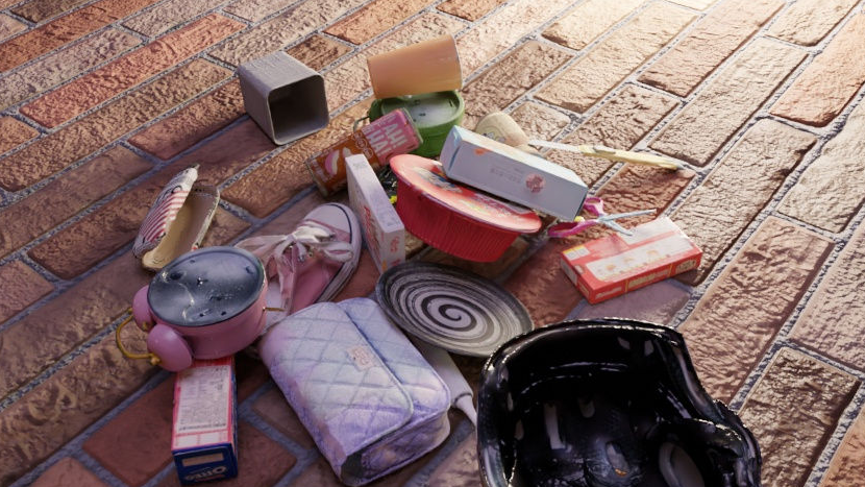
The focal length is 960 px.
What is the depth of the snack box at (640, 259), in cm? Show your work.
Edges: (571, 280), (689, 238)
Actual size across the view ≈ 14.8 cm
Size in pixels = √((689 - 571)² + (280 - 238)²) = 125 px
Distance = focal length · actual size / size in pixels = 960 · 14.8 / 125 = 113.7 cm
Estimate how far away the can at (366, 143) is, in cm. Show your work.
Edges: (313, 179), (413, 124)
Actual size across the view ≈ 14.9 cm
Size in pixels = √((413 - 313)² + (179 - 124)²) = 114 px
Distance = focal length · actual size / size in pixels = 960 · 14.9 / 114 = 125.5 cm
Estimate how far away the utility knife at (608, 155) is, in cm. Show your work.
Edges: (529, 141), (689, 165)
Actual size across the view ≈ 21.4 cm
Size in pixels = √((689 - 529)² + (165 - 141)²) = 162 px
Distance = focal length · actual size / size in pixels = 960 · 21.4 / 162 = 126.8 cm
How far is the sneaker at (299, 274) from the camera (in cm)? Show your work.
Edges: (350, 208), (267, 330)
Actual size across the view ≈ 16.7 cm
Size in pixels = √((350 - 267)² + (330 - 208)²) = 148 px
Distance = focal length · actual size / size in pixels = 960 · 16.7 / 148 = 108.3 cm
